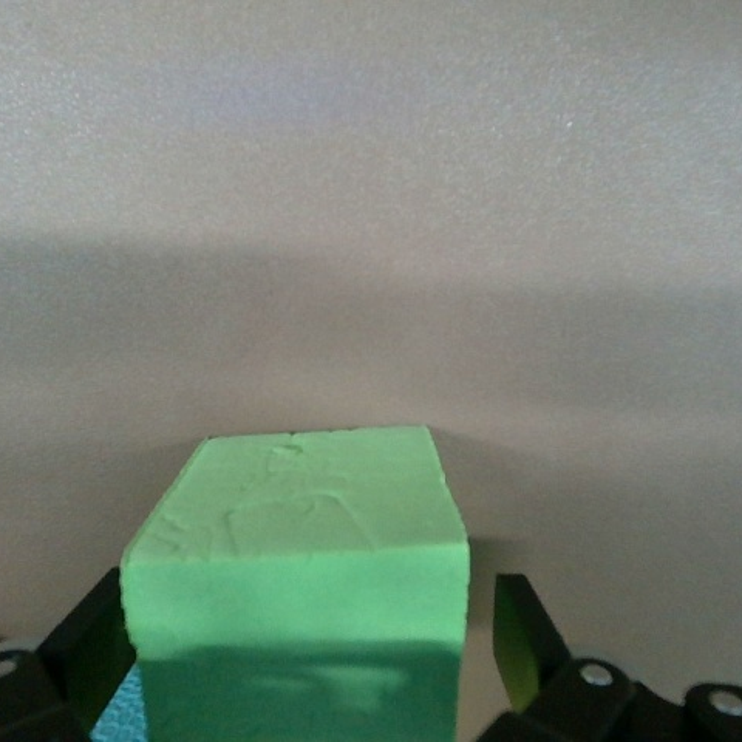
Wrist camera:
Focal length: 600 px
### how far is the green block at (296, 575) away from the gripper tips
6.8 centimeters

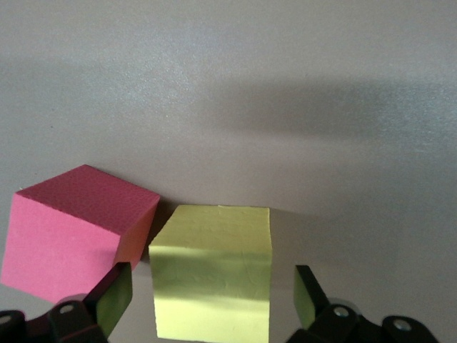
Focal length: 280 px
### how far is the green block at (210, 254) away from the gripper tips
3.3 centimeters

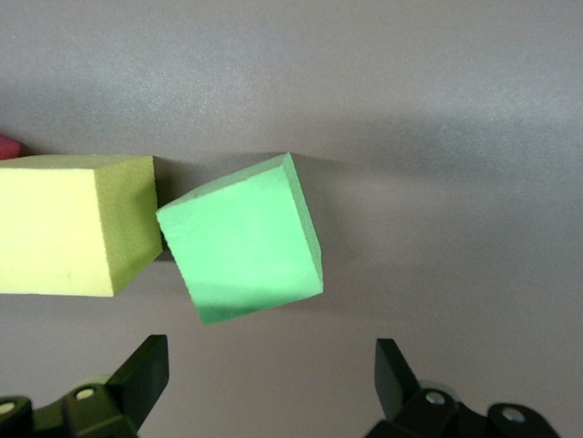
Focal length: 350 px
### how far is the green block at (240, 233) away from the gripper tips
6.0 centimeters

